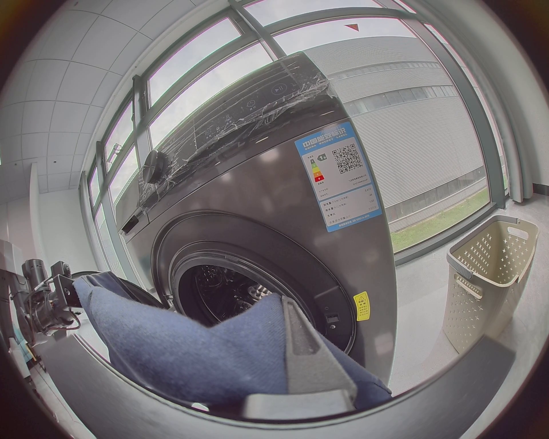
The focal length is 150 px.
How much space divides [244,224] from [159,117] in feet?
5.841

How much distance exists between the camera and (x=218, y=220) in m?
0.208

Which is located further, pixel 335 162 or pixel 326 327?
pixel 326 327

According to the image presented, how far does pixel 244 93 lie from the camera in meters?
0.156

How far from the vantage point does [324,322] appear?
7.84 inches

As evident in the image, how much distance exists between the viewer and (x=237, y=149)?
171 millimetres

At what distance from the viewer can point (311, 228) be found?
171 mm

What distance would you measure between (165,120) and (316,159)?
1698 millimetres

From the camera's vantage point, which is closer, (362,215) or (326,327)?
(362,215)

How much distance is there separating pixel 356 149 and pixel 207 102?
8.63 inches

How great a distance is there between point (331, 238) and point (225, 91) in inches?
9.75

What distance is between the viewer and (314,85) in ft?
0.417

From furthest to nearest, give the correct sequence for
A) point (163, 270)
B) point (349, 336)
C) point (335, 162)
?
1. point (163, 270)
2. point (349, 336)
3. point (335, 162)

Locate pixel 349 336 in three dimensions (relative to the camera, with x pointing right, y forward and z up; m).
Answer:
(0.124, 0.190, -0.196)

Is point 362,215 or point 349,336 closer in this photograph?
point 362,215

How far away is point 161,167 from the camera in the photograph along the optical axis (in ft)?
0.676

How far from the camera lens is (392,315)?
160 millimetres

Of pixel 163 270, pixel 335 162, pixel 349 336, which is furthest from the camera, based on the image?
pixel 163 270

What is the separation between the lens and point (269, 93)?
145 millimetres

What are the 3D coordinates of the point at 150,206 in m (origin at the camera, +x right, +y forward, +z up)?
(-0.242, 0.237, 0.024)

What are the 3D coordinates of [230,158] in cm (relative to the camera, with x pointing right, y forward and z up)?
(-5.7, 17.6, 7.7)

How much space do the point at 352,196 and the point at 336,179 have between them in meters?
0.026

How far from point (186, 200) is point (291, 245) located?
174 mm
